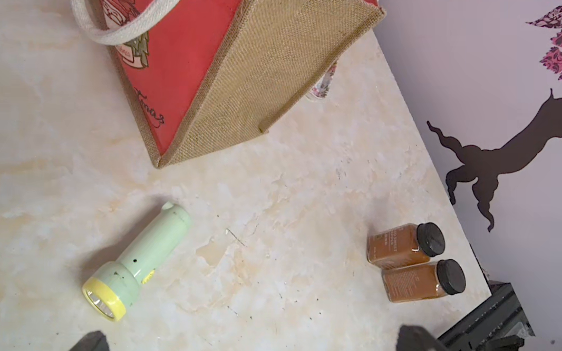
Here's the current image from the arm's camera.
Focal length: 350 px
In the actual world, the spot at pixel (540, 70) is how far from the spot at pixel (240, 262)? My estimate is 0.673 meters.
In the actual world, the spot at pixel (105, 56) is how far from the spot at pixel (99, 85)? My estimate is 0.043 meters.
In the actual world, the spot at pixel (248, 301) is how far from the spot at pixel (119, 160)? My estimate is 0.218 meters.
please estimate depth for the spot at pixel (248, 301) Somewhere near 0.432 meters.
